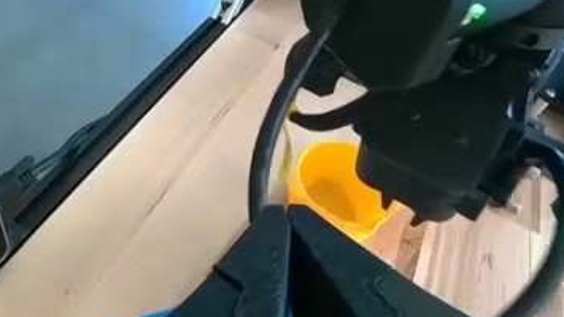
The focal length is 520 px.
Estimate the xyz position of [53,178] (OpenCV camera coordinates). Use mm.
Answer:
(-153, 13, 335)

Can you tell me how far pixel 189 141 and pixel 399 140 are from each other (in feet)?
0.694

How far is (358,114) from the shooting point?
0.723 feet

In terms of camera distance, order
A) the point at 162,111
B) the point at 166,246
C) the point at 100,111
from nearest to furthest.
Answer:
the point at 166,246
the point at 162,111
the point at 100,111

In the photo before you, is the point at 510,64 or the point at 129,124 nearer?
the point at 510,64

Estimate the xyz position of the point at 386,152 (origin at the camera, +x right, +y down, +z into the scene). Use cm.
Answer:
(4.2, -0.2, 21.3)

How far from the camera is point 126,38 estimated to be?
64.88 inches

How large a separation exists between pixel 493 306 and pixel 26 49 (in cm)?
151.2

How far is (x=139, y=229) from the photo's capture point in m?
0.330

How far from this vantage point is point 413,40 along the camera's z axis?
0.505 feet

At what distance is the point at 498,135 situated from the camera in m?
0.213

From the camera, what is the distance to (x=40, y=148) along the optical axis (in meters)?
1.281

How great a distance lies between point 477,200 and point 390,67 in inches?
3.08

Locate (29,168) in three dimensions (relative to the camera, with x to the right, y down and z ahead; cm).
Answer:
(-14.9, 0.6, 29.6)

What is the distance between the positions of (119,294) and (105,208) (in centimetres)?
6.1

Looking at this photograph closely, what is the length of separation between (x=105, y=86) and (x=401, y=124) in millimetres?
1405

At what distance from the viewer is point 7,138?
4.172ft

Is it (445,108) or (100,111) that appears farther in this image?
(100,111)

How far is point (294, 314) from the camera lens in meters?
0.093

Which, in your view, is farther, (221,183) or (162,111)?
(162,111)

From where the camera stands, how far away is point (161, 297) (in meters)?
0.306

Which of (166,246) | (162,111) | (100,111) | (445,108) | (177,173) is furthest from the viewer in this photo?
(100,111)

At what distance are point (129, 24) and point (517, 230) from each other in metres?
1.541
